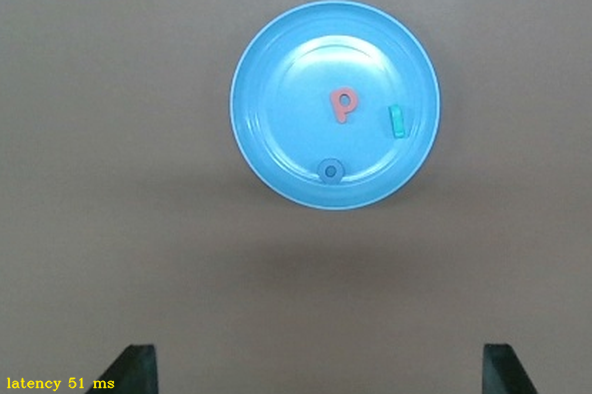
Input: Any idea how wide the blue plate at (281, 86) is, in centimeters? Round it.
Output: 20
